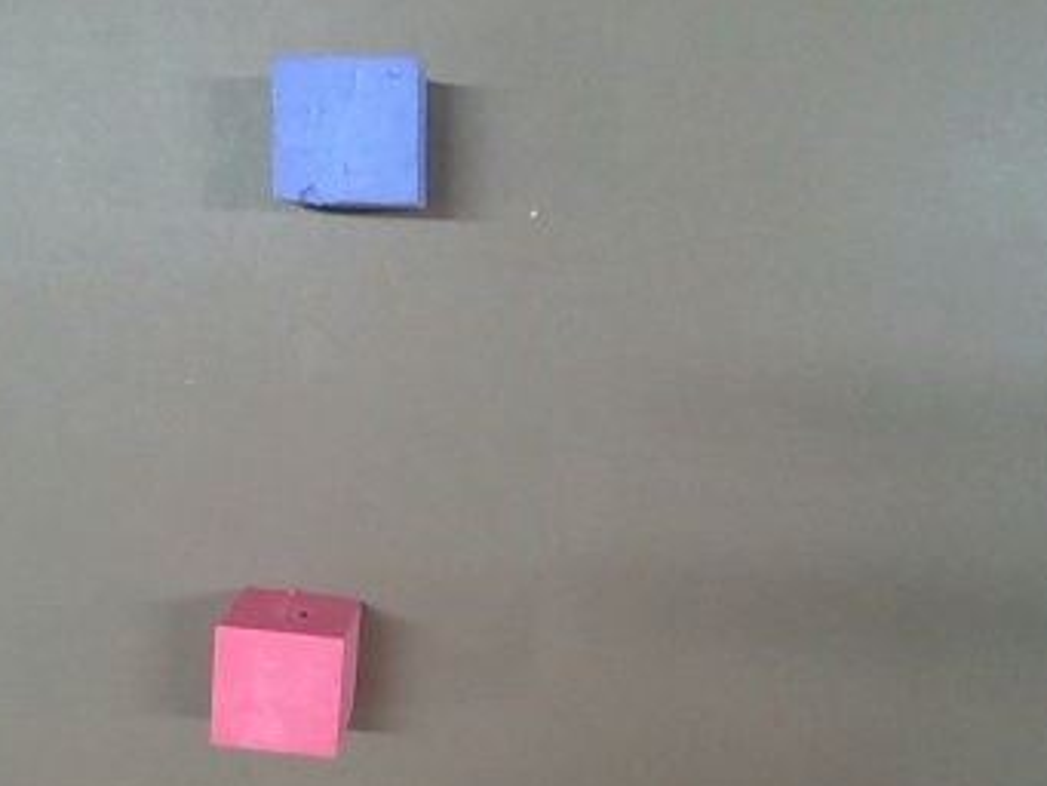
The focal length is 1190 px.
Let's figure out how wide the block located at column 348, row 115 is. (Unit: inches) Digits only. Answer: 2.5
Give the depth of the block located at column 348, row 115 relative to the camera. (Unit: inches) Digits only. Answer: 19.5
